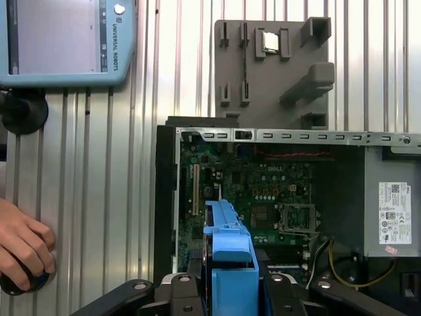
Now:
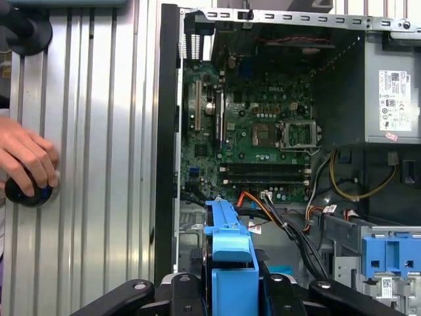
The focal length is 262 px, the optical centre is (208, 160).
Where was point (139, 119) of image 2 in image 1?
[137, 198]
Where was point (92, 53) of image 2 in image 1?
[88, 130]
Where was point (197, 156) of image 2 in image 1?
[194, 239]
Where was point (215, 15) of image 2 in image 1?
[212, 136]
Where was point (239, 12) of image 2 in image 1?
[236, 132]
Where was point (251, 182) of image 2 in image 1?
hidden
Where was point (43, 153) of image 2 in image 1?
[39, 243]
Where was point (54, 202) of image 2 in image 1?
[52, 282]
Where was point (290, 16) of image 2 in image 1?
[289, 135]
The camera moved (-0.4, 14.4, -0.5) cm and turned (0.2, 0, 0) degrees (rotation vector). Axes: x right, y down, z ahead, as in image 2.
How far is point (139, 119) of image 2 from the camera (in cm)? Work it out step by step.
Match in image 1: (137, 198)
Lens distortion: small
With the camera's turn undone = (137, 198) rotated by (-0.2, 0, 0) degrees = (137, 199)
Shift in y = 199 - 119 = 80 px
Pixels from centre = 199 - 160 = 39 px
Depth = (focal length * move down - pixels from centre * move ahead) / shift = (262 * 14.4 - 39 * (-0.5)) / 80 = (3772.8 - (-19.5)) / 80 = 3792.3 / 80 = 47.4 cm
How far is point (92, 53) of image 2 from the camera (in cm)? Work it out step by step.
Match in image 1: (88, 130)
Lens distortion: small
With the camera's turn undone = (88, 130) rotated by (-0.2, 0, 0) degrees = (88, 131)
Shift in y = 131 - 53 = 78 px
Pixels from centre = 131 - 160 = -29 px
Depth = (focal length * move down - pixels from centre * move ahead) / shift = (262 * 14.4 - (-29) * (-0.5)) / 78 = (3772.8 - 14.5) / 78 = 3758.3 / 78 = 48.2 cm
